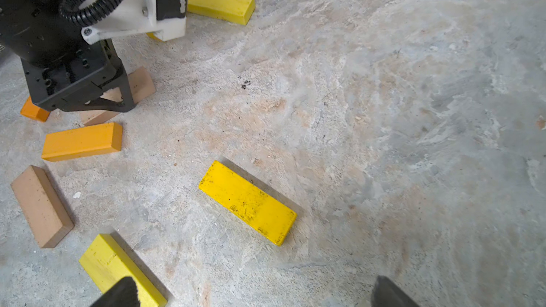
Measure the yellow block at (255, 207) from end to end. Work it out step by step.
True size ≈ 9.1 cm
Opposite edges: (205, 175), (289, 230)
Size in pixels = √((289 - 205)² + (230 - 175)²) = 100 px
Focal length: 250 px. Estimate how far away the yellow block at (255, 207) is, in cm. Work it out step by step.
Distance = focal length × true size / size in pixels = 250 × 9.1 / 100 = 22.8 cm
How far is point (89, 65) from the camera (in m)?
0.22
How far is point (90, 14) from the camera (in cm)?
18.3
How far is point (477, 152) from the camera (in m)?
0.21
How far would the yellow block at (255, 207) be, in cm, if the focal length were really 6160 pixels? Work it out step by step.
Distance = focal length × true size / size in pixels = 6160 × 9.1 / 100 = 560.6 cm
